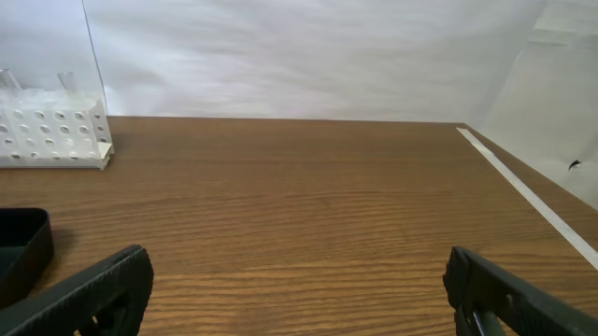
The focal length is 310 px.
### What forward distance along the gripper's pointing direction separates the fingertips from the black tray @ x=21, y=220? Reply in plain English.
Approx. 15.1 cm.

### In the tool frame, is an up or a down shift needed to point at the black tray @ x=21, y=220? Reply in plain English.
In the tool frame, the vertical direction toward the black tray @ x=21, y=220 is down.

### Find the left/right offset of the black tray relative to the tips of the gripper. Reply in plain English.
26.2 cm to the left to line up with the black tray.

